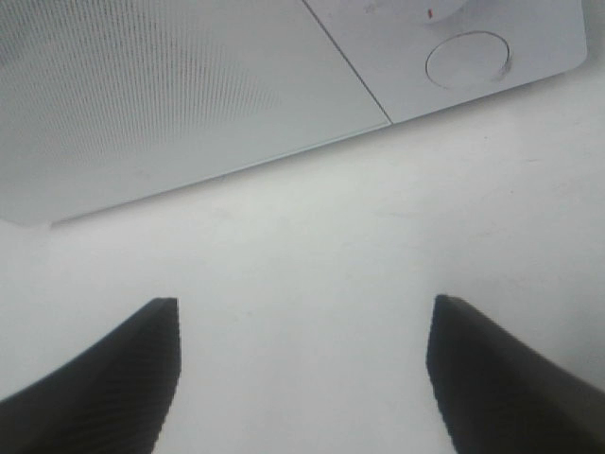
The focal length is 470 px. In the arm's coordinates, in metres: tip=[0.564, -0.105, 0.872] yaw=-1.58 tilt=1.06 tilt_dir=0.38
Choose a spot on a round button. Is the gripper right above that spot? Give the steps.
Round button: pixel (465, 59)
Spot straight below the gripper: (447, 403)
Error right in the picture: about 0.050 m
Error up in the picture: about 0.119 m
Picture right, in the arm's axes = (cos(yaw), sin(yaw)) = (cos(-1.58), sin(-1.58)) = (-0.009, -1.000)
Picture up, in the arm's axes = (-sin(yaw), cos(yaw)) = (1.000, -0.009)
Move = error right * picture right + error up * picture up = 0.050 * (-0.009, -1.000) + 0.119 * (1.000, -0.009) = (0.119, -0.051) m
New position = tip + move = (0.564, -0.105) + (0.119, -0.051) = (0.683, -0.156) m
Length of the move = sqrt(0.119^2 + (-0.051)^2) = 0.129 m
Lined up (within 0.02 m)? 0.129 >= 0.02, so no
